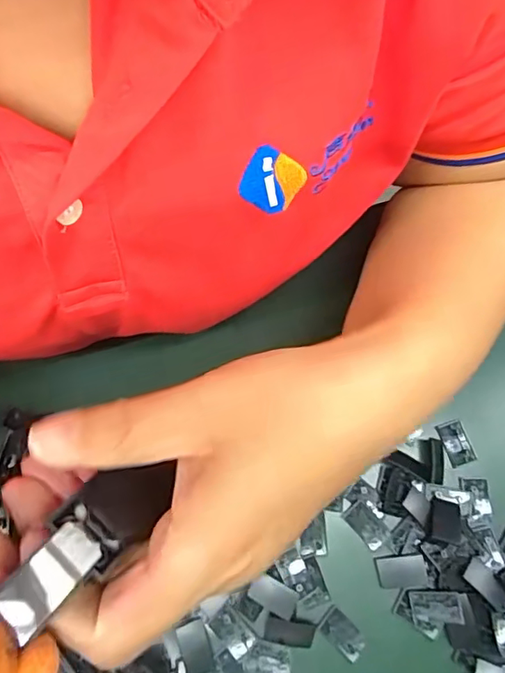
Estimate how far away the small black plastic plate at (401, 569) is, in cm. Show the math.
Edge pixels: (375, 571), (427, 571)
Actual span ~ 2.9 cm
Span in pixels = 427 - 375 = 52 px
Focal length ~ 530 px
Depth = focal length * actual span / span in pixels = 530 * 2.9 / 52 = 29.6 cm
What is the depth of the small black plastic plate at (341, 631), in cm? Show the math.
Edge pixels: (324, 615), (362, 653)
Actual span ~ 2.9 cm
Span in pixels = sqrt((362 - 324)**2 + (653 - 615)**2) = 54 px
Depth = focal length * actual span / span in pixels = 530 * 2.9 / 54 = 28.5 cm
